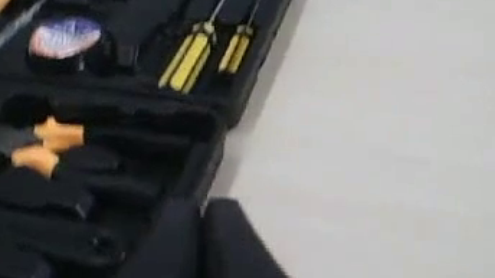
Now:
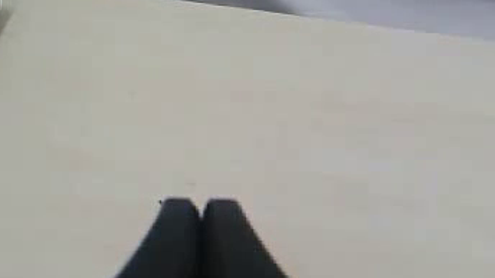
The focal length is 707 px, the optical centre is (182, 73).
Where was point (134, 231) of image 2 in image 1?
[481, 254]
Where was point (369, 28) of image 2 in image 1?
out of view
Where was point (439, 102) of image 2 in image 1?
out of view
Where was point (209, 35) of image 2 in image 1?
out of view
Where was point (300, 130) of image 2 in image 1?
out of view
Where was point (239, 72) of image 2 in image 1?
out of view
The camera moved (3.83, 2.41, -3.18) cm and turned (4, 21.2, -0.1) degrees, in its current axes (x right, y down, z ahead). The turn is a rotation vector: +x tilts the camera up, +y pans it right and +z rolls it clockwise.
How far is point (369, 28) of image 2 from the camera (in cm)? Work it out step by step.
In image 1: out of view, so can't triangulate
Depth by eye ≈ 67.8 cm
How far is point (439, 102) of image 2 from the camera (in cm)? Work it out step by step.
In image 1: out of view, so can't triangulate
Depth by eye ≈ 56.9 cm
